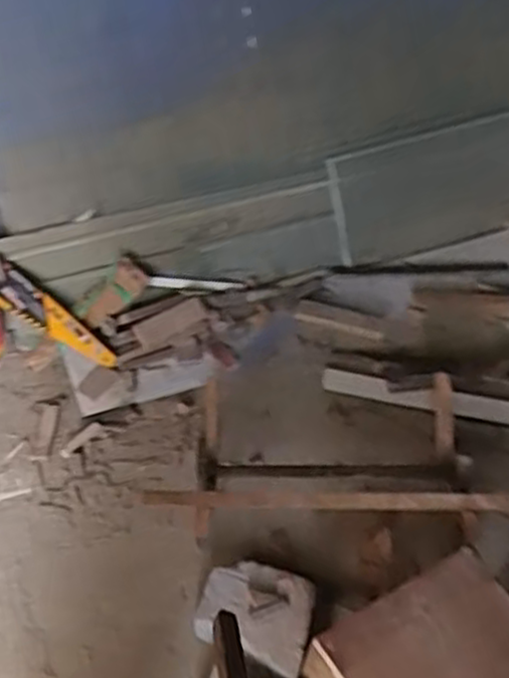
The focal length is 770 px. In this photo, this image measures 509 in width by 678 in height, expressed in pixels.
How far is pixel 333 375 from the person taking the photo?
74.35 inches

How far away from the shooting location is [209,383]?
5.944 ft

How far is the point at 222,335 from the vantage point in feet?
6.272

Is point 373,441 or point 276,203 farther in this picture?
point 276,203

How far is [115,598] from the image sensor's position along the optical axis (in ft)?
4.783

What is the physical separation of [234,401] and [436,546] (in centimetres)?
54.6

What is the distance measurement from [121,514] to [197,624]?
30.2 cm

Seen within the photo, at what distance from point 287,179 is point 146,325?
1.803 feet

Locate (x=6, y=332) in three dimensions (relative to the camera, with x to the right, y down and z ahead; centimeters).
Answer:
(-59.6, -1.5, 181.0)

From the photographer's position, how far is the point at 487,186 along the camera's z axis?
211.2cm

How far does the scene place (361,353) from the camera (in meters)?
1.937

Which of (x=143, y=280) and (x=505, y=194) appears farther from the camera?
(x=505, y=194)

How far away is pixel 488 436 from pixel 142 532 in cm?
79.0

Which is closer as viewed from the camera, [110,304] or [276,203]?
[110,304]

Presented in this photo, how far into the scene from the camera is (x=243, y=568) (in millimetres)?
1467

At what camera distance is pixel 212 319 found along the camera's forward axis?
1924mm

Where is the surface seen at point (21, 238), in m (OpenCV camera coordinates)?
(-0.558, -0.241, 1.817)

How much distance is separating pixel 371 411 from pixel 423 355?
22.7 centimetres

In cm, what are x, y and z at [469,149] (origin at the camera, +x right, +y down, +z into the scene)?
(55.8, -49.7, 212.8)

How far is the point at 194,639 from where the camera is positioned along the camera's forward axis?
4.607 feet

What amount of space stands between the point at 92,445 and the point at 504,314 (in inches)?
43.01
